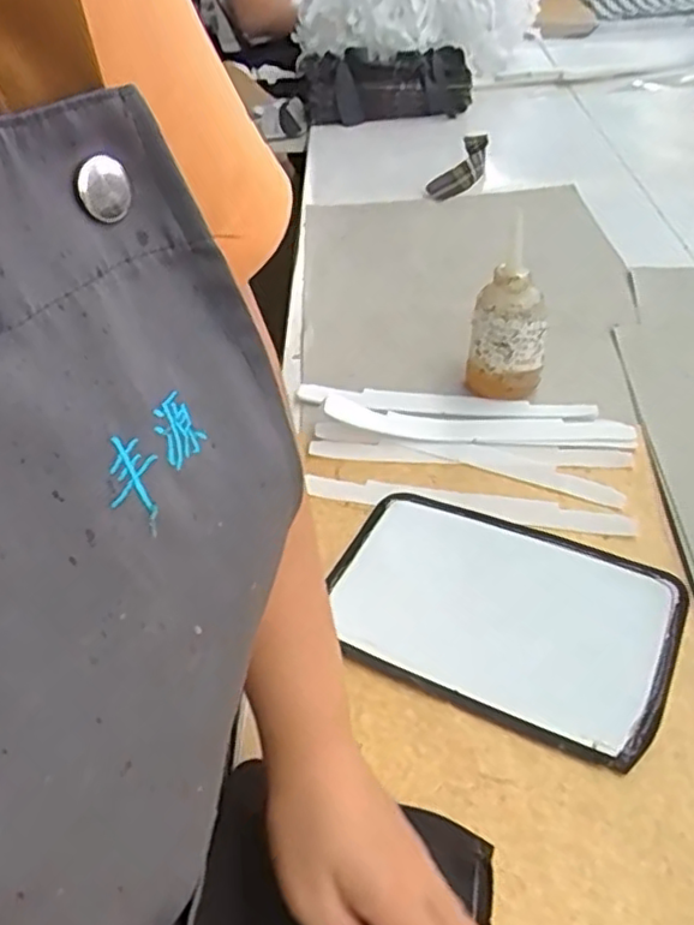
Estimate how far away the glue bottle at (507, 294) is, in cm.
63.0
